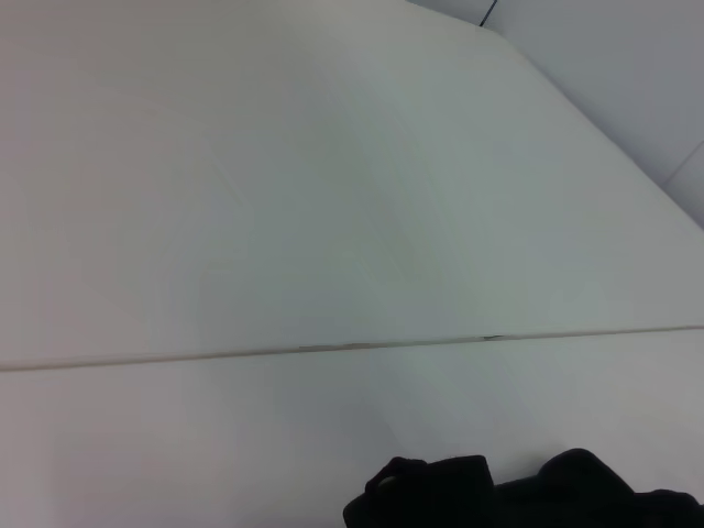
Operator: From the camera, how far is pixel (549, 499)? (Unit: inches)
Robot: Somewhere near 12.6 inches.
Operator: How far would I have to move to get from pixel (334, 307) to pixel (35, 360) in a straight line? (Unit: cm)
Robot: About 15.8 centimeters apart.
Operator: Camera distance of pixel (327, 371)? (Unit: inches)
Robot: The depth is 13.3 inches.
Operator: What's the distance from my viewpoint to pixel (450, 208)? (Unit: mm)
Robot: Roughly 523 millimeters from the viewpoint.
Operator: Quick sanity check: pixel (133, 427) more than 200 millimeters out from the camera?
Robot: yes
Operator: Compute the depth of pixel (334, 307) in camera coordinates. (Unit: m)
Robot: The camera is 0.375 meters from pixel (334, 307).
